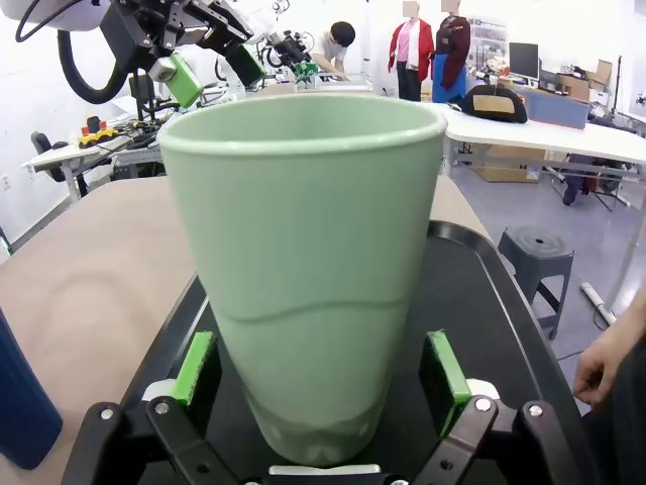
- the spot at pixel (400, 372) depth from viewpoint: 21.6cm.
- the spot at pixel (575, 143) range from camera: 83.5cm.
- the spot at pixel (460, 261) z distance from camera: 32.0cm.
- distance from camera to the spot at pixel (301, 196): 7.9cm.
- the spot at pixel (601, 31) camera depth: 271.7cm.
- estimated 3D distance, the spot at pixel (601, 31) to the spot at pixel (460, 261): 461.3cm.
